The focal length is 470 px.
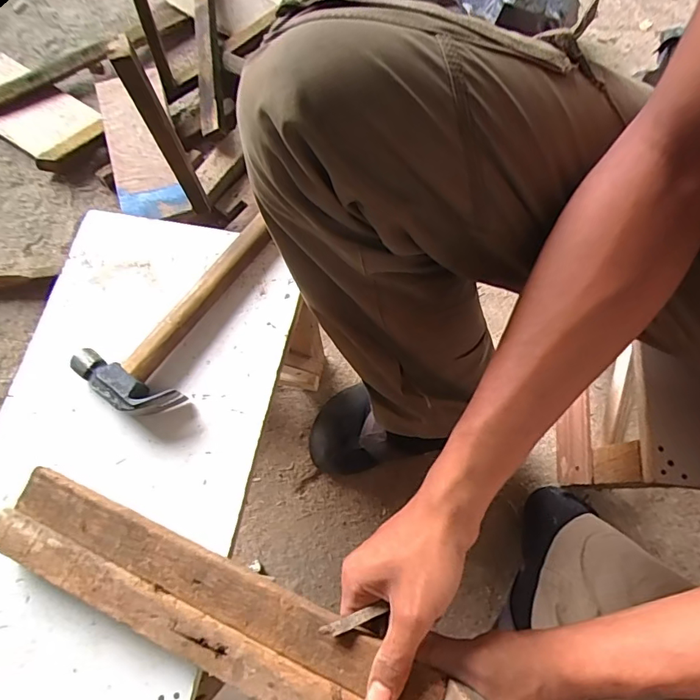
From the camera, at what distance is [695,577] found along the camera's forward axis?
591 millimetres

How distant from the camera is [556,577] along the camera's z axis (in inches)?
19.21

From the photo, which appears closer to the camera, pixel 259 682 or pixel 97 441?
pixel 259 682

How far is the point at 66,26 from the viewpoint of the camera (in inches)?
35.18

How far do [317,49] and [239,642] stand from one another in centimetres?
36.0

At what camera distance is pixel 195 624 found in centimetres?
31.6

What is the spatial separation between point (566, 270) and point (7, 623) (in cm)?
46.2

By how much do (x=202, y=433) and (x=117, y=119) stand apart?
62.9cm

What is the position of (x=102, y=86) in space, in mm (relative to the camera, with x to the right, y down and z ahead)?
(-405, -430, 772)

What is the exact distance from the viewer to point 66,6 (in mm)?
905

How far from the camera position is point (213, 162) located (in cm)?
76.0

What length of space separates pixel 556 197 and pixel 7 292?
757 millimetres

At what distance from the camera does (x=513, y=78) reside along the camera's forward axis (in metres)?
0.283

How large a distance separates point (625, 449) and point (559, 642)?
0.224 meters

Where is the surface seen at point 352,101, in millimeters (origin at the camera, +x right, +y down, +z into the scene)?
(1, -133, 252)

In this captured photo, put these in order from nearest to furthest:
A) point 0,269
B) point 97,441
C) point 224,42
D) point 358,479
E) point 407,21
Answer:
1. point 407,21
2. point 97,441
3. point 358,479
4. point 0,269
5. point 224,42

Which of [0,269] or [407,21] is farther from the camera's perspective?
[0,269]

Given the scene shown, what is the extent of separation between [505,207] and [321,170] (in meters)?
0.119

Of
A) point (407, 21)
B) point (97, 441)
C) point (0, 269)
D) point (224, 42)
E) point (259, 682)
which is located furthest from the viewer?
point (224, 42)

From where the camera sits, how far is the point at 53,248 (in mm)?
745

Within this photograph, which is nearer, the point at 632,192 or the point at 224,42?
the point at 632,192

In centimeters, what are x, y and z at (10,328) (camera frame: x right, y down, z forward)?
(-50.8, -3.2, 70.6)

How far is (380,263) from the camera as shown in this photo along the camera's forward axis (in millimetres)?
342
